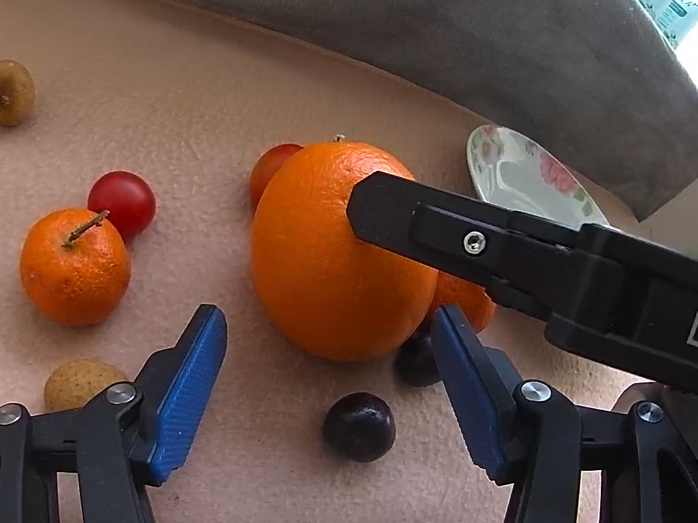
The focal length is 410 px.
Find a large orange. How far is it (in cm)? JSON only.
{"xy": [344, 299], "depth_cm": 11.5}
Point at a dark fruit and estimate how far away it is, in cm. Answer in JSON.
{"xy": [359, 422], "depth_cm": 11.9}
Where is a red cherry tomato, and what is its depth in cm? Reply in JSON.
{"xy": [121, 193], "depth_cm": 13.0}
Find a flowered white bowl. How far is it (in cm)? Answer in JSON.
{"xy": [515, 175], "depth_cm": 29.4}
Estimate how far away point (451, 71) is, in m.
0.28
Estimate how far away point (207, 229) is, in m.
0.16
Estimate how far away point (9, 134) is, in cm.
13.4
